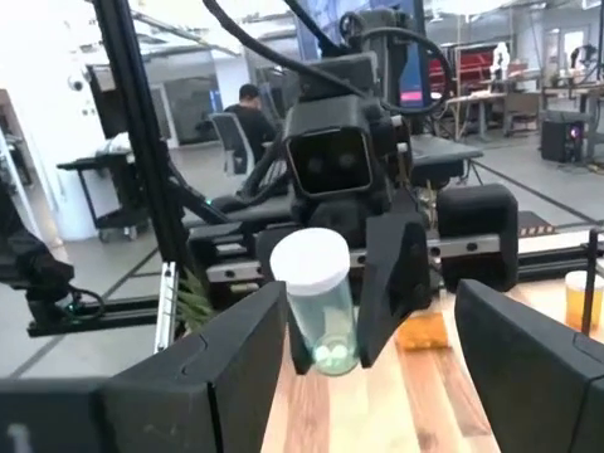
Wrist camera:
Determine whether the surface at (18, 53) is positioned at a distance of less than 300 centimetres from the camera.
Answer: no
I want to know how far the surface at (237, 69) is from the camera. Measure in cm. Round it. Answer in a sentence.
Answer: The distance between the lens and the surface at (237, 69) is 445 centimetres.
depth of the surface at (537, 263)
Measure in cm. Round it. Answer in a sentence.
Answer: The surface at (537, 263) is at a depth of 68 centimetres.
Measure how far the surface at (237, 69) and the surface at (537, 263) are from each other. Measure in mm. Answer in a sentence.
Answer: Taking depth into account, the surface at (237, 69) and the surface at (537, 263) are 4302 millimetres apart.
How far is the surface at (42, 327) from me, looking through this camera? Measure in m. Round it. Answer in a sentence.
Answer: The range from the camera to the surface at (42, 327) is 0.71 metres.
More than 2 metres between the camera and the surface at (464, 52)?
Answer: yes
